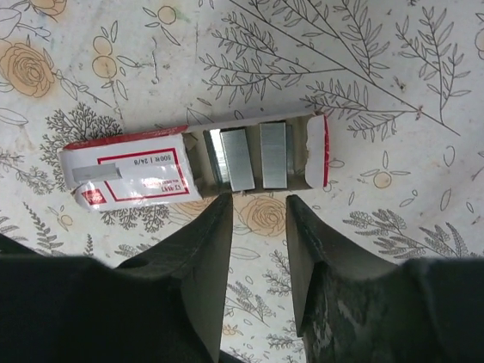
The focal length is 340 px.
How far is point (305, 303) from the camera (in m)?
0.078
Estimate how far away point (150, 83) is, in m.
0.166
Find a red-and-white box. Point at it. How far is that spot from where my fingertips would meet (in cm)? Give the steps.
Where the fingertips would meet: at (258, 202), depth ≈ 14.9 cm
Red-and-white box: at (162, 165), depth ≈ 16.6 cm
Ahead = object depth − fingertip depth = 16.6 − 14.9 = 1.7 cm
Right of the fingertips ≈ -4.7 cm
Down from the fingertips ≈ -1.6 cm
Total distance = √(ahead² + right² + down²) = √(1.7² + (-4.7)² + (-1.6)²) = 5.2 cm
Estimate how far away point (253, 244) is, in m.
0.198
